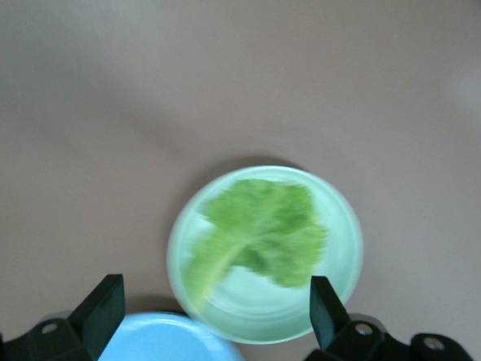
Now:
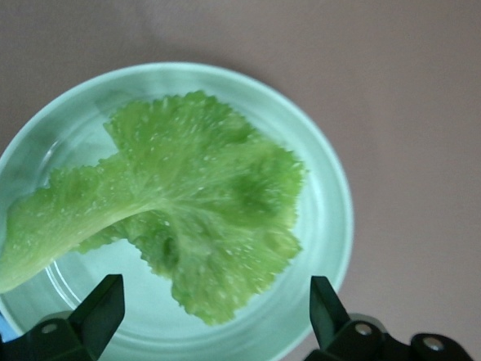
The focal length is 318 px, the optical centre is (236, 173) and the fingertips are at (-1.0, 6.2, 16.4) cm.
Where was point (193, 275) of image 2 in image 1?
[278, 268]
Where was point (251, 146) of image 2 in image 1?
[276, 192]
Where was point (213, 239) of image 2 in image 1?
[278, 246]
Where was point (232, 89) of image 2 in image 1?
[253, 172]
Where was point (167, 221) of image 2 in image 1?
[253, 247]
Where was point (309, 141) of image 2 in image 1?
[302, 176]
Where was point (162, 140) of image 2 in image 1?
[232, 211]
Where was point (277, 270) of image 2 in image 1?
[320, 247]
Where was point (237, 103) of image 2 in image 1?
[260, 175]
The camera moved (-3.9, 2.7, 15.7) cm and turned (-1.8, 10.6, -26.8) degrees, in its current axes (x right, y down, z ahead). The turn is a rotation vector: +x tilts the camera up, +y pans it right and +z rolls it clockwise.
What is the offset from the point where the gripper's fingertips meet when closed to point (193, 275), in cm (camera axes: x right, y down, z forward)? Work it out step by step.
In image 1: (278, 268)
Lens distortion: small
With the camera's turn undone = (278, 268) rotated by (1.8, -10.6, 26.8) degrees = (176, 253)
Parallax in y = 253 − 275 = -22 px
Pixels from centre = 253 − 173 = 80 px
Depth = (focal length × move down − pixels from centre × move ahead) / parallax = (318 × 2.7 − 80 × 15.7) / (-22) = (858.6 − 1256) / (-22) = -397.4 / (-22) = 18.1 cm
Right of the camera = (x − centre x) × depth / focal length = (193 − 236) × 18.1 / 318 = -2.4 cm
Down from the camera = (y − centre y) × depth / focal length = (275 − 173) × 18.1 / 318 = 5.8 cm
Offset = (right, down, depth) − fingertips = (-2.4, 5.8, 18.1) − (-1.0, 6.2, 16.4) = (-1.4, -0.4, 1.7) cm
Is that point where the fingertips would close? no
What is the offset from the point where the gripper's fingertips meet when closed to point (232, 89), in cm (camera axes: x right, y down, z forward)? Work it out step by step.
In image 1: (253, 172)
Lens distortion: small
With the camera's turn undone = (253, 172) rotated by (1.8, -10.6, 26.8) degrees = (197, 157)
Parallax in y = 157 − 89 = 68 px
Pixels from centre = 157 − 173 = -16 px
Depth = (focal length × move down − pixels from centre × move ahead) / parallax = (318 × 2.7 − (-16) × 15.7) / 68 = (858.6 − (-251.2)) / 68 = 1109.8 / 68 = 16.3 cm
Right of the camera = (x − centre x) × depth / focal length = (232 − 236) × 16.3 / 318 = -0.2 cm
Down from the camera = (y − centre y) × depth / focal length = (89 − 173) × 16.3 / 318 = -4.3 cm
Offset = (right, down, depth) − fingertips = (-0.2, -4.3, 16.3) − (-1.0, 6.2, 16.4) = (0.8, -10.5, -0.1) cm
Is that point where the fingertips would close? no
